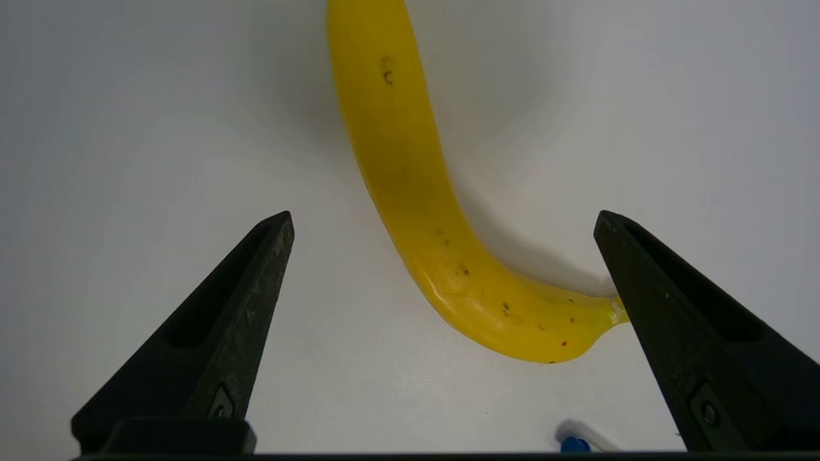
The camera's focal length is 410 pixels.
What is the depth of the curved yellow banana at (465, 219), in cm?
16.3
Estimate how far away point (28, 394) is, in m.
0.204
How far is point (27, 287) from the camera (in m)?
0.194
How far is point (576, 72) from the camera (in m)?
0.180
